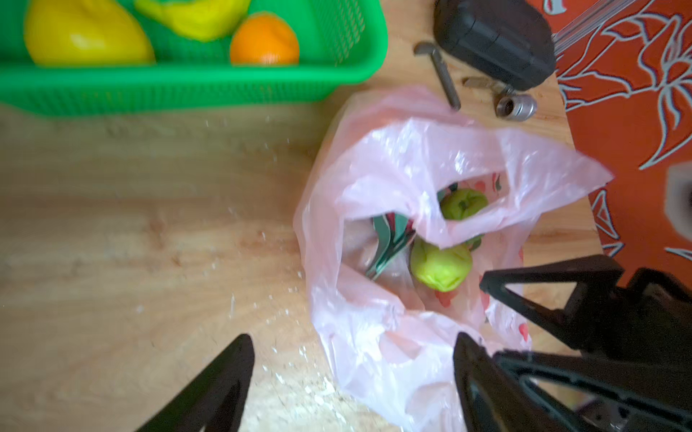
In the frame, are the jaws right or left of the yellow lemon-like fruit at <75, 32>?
Right
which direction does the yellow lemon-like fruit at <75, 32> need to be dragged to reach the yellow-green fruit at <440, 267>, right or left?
Right
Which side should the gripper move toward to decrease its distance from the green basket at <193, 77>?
Left
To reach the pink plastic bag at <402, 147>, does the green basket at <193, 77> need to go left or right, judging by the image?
Right
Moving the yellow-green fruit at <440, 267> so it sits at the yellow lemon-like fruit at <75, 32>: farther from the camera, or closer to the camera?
Closer
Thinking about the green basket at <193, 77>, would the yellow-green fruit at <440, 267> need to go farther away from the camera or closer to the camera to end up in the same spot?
Closer
